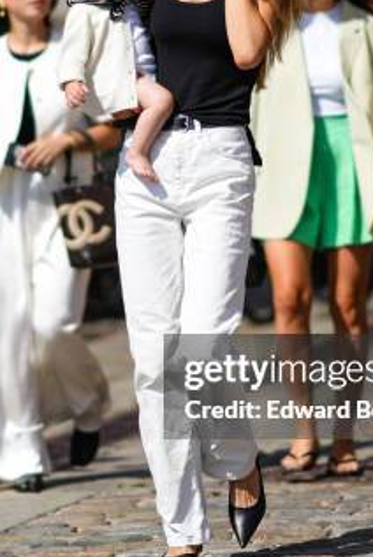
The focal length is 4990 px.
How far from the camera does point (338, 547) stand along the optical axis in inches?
557

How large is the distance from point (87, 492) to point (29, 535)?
1.84m

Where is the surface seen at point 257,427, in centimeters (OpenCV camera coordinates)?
(28, 59, 1981)

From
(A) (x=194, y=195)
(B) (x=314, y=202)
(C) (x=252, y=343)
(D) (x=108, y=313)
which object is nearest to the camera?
(A) (x=194, y=195)

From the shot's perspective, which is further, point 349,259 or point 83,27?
point 349,259

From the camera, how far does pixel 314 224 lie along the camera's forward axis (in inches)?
688

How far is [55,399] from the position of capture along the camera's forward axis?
18015mm

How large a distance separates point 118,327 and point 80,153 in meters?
13.8

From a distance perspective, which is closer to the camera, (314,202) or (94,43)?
(94,43)

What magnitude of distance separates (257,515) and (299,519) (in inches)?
64.6

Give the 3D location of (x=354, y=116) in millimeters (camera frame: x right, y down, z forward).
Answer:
(590, -568, 17503)

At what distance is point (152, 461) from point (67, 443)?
24.7ft

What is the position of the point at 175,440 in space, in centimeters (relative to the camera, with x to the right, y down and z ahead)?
(-3, 43, 1317)

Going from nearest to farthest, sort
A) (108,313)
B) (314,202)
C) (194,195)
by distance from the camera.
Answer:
1. (194,195)
2. (314,202)
3. (108,313)

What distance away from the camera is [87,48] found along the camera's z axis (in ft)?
45.0

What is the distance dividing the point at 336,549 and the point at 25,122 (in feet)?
13.0

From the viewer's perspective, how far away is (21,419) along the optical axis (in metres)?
17.6

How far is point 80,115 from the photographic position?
1769 centimetres

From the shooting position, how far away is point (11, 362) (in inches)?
695

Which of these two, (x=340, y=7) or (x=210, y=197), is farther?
(x=340, y=7)

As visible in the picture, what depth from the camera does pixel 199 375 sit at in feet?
43.0

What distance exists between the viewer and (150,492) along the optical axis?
1676cm

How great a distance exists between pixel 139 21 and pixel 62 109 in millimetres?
4066
